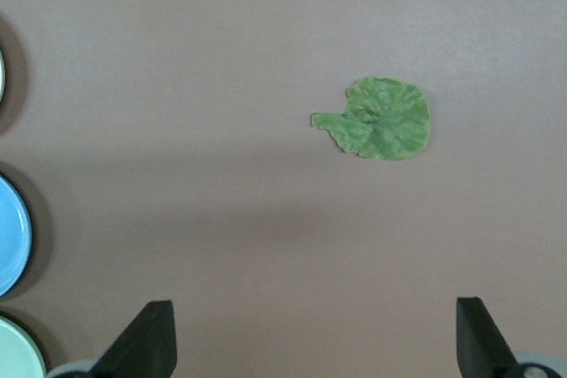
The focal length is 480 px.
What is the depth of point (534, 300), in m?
0.614
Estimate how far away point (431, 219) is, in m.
0.610
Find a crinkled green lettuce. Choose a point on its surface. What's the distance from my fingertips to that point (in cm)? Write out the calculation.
Where the fingertips would meet: pixel (316, 305), depth: about 16.4 cm
Crinkled green lettuce: pixel (385, 122), depth: about 60.0 cm
Forward = object depth - fingertip depth = 60.0 - 16.4 = 43.6 cm
Right of the fingertips: about 5.7 cm
Down from the fingertips: about -7.1 cm
Straight-line distance = sqrt(forward^2 + right^2 + down^2) = sqrt(43.6^2 + 5.7^2 + (-7.1)^2) = 44.5 cm
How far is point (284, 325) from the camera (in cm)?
63.0
